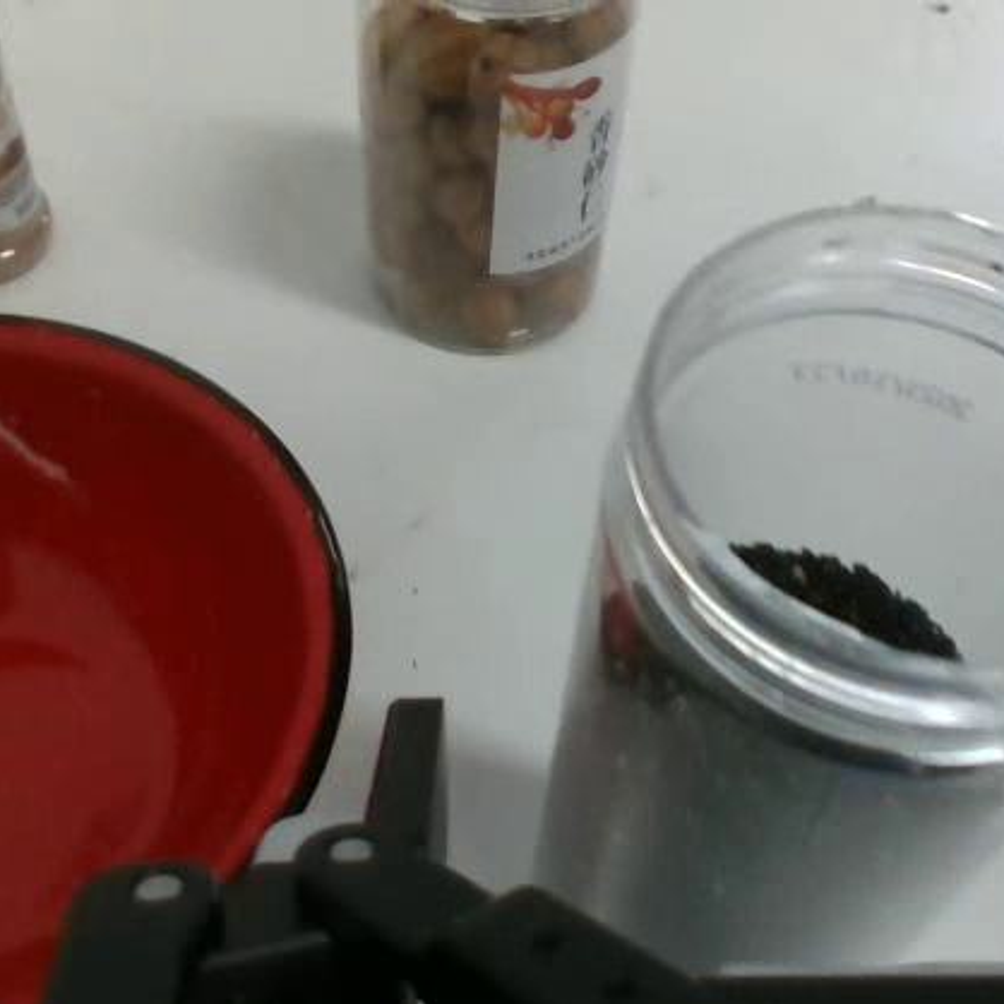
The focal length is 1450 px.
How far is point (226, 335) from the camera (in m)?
0.382
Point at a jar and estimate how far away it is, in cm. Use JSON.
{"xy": [493, 97], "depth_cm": 31.4}
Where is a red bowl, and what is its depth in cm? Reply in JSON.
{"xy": [61, 618], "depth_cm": 32.2}
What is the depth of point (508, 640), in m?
0.338
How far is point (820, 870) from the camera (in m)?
0.173
